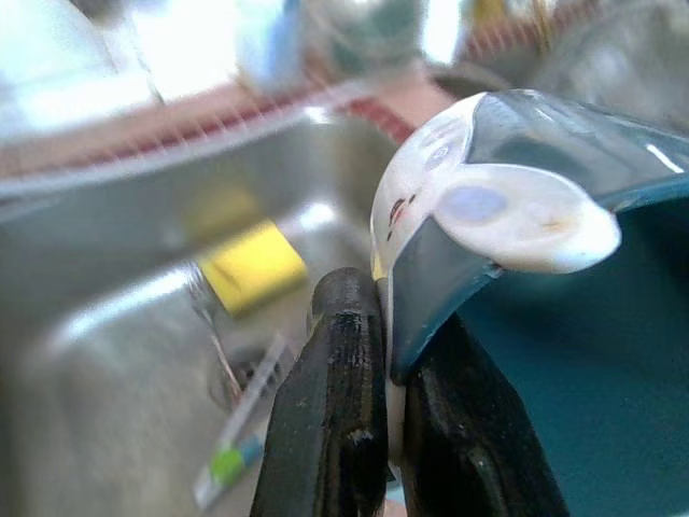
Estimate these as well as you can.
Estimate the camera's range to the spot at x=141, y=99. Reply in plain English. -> In this image, the depth of the spot at x=141, y=99 is roughly 41.1 centimeters.
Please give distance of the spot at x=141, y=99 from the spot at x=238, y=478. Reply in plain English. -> Going straight from the spot at x=141, y=99 to the spot at x=238, y=478 covers 35.2 centimeters.
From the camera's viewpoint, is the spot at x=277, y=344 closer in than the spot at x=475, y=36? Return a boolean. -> true
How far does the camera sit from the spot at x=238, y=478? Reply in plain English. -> The spot at x=238, y=478 sits 33.9 centimeters from the camera.
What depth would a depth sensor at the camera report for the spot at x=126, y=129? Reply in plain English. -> Looking through the camera, the spot at x=126, y=129 is about 38.4 centimeters away.
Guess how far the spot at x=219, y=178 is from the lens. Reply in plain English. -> From the lens, the spot at x=219, y=178 is about 40.7 centimeters away.
